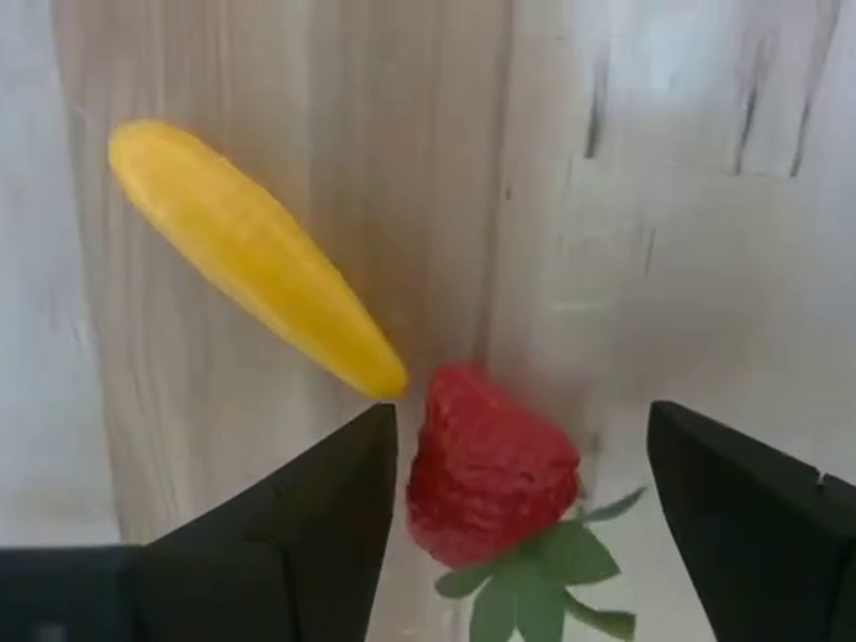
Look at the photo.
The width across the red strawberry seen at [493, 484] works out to 3 centimetres.
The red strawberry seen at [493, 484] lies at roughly 10 centimetres from the camera.
